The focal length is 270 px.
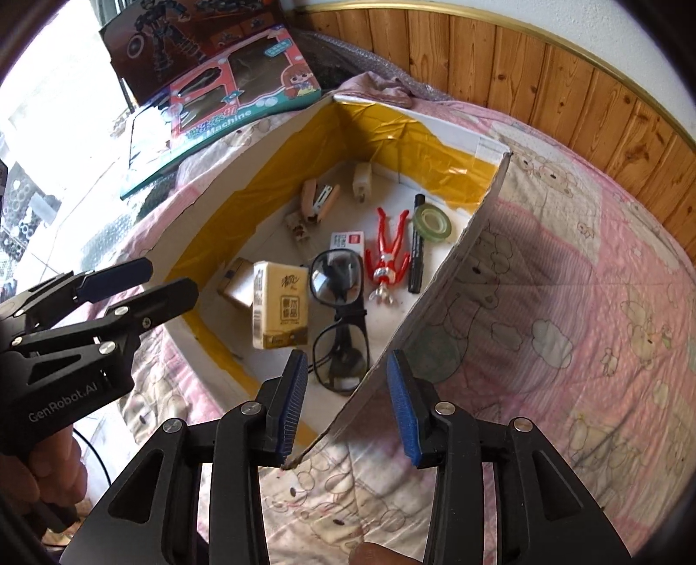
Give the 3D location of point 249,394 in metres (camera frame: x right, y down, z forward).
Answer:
(-0.068, 0.077, 0.174)

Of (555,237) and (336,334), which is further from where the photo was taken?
(555,237)

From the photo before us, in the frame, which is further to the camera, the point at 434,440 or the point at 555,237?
the point at 555,237

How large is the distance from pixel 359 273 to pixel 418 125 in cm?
17.4

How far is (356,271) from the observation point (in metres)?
0.27

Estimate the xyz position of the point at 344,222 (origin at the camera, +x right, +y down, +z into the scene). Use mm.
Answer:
(0, -81, 325)

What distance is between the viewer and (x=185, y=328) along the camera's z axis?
0.18m

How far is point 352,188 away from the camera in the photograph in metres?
0.34

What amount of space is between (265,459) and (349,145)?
37.0cm

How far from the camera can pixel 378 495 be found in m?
0.19

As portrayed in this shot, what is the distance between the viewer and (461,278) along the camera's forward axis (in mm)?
274

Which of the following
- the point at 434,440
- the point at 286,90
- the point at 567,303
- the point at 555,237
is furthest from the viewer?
the point at 286,90

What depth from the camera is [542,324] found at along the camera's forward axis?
0.23 meters

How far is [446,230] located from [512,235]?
0.09 meters

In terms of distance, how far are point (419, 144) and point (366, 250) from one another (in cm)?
14.0

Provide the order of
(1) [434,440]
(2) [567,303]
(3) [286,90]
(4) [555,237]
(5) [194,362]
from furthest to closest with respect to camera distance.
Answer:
1. (3) [286,90]
2. (4) [555,237]
3. (2) [567,303]
4. (5) [194,362]
5. (1) [434,440]

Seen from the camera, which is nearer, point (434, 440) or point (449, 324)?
point (434, 440)

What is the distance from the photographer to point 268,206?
0.31 m

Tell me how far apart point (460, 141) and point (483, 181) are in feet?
0.16

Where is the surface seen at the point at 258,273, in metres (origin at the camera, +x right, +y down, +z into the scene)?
(-0.073, -0.013, 0.220)

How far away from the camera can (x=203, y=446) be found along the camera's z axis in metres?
0.06

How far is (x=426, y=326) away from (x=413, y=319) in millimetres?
112

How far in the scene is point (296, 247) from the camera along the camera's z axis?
0.32 metres
